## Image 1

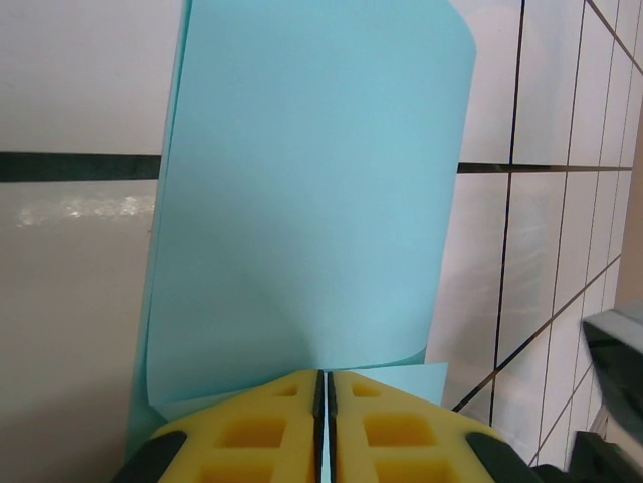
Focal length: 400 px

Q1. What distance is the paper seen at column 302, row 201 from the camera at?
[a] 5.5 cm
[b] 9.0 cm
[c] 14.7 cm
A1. [b]

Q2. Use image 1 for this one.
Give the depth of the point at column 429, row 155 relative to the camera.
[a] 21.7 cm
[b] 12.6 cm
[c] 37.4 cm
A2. [b]

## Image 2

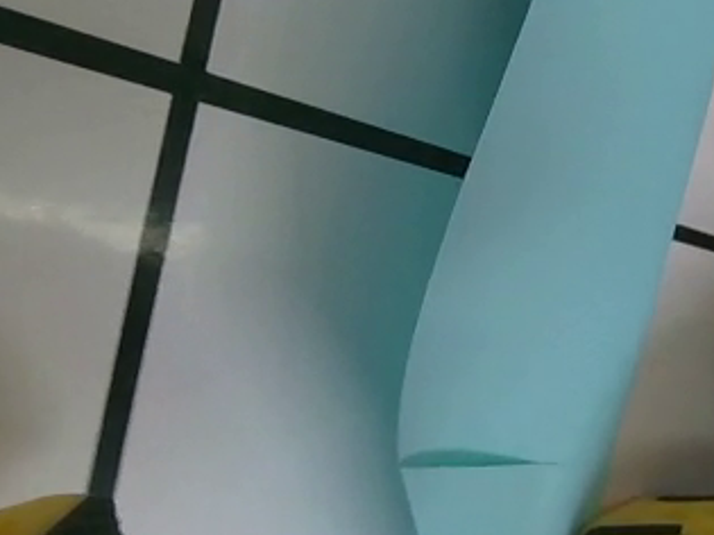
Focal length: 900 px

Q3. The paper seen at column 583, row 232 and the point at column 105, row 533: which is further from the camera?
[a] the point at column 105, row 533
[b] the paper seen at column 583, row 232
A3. [b]

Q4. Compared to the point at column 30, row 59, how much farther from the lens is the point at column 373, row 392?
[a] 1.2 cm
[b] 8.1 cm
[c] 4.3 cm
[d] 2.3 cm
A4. [c]

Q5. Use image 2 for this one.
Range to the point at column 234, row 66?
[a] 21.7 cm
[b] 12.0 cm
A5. [b]

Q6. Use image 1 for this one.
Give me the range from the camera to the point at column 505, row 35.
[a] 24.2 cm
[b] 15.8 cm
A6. [b]

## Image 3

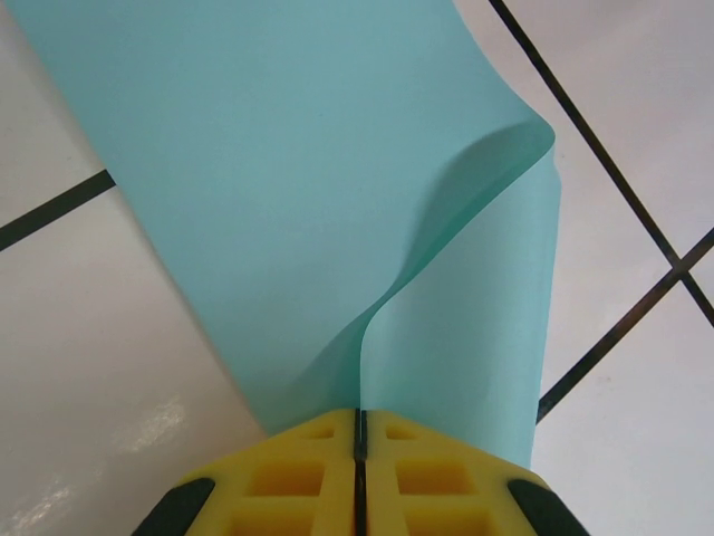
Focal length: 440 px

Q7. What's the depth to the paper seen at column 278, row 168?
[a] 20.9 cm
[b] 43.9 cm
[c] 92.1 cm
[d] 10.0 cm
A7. [d]

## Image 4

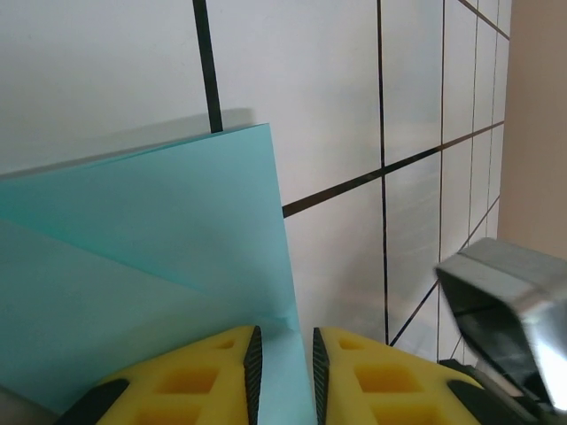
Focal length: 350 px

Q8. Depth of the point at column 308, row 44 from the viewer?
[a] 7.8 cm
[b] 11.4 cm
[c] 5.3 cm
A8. [b]

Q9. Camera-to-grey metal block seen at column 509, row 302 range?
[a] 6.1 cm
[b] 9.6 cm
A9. [b]

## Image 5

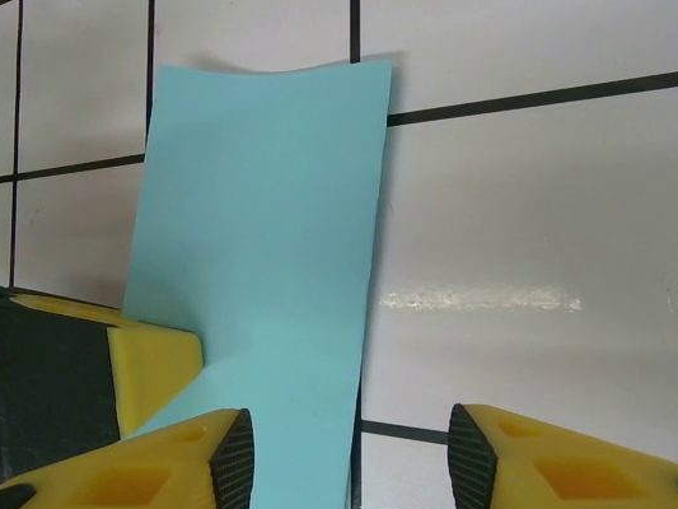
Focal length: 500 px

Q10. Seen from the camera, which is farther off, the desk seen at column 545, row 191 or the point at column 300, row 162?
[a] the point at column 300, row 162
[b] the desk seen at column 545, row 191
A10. [a]

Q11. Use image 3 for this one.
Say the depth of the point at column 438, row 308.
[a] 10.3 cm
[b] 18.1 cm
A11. [a]

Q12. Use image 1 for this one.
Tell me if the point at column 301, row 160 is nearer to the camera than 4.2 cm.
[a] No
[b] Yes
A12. [a]

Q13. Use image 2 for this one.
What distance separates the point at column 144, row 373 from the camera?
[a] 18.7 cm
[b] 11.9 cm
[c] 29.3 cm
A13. [b]

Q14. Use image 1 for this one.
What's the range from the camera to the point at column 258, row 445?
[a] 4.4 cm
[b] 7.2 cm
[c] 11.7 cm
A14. [b]

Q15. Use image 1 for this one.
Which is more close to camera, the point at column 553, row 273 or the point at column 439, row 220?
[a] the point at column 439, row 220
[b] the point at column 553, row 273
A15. [a]

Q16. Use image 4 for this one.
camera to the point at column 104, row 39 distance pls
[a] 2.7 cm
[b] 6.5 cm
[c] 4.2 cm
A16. [b]

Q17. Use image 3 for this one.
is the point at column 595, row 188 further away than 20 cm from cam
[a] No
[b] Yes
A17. [a]

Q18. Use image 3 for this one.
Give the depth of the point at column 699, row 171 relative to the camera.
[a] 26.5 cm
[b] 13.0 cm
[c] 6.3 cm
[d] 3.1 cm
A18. [b]

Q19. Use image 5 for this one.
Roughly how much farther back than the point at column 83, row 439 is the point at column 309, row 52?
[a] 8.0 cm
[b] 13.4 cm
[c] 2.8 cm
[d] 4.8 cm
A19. [c]

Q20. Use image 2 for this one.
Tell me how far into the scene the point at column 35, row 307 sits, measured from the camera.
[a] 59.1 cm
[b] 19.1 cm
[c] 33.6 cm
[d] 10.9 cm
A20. [d]

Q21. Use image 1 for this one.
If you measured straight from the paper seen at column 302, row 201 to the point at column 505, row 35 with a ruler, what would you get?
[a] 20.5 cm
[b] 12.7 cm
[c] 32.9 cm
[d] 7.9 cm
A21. [b]

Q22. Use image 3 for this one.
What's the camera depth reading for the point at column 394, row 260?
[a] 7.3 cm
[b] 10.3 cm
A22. [b]

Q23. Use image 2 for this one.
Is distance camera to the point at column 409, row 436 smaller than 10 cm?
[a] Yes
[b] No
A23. [b]

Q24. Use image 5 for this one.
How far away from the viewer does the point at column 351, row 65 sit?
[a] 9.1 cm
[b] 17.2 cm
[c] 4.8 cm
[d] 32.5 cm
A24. [b]

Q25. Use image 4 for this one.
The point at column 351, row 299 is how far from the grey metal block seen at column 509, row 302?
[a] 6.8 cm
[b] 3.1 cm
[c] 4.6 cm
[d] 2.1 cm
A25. [a]

